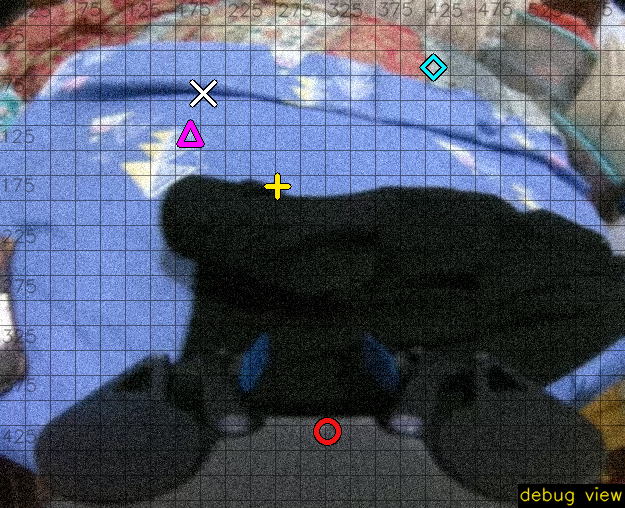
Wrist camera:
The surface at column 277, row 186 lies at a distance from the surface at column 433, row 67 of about 63.1 centimeters.
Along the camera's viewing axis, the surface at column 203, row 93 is 40.7 centimeters out.
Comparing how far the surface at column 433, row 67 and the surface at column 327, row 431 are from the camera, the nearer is the surface at column 327, row 431.
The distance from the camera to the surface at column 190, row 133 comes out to 32.6 centimeters.
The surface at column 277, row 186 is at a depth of 30.0 centimeters.
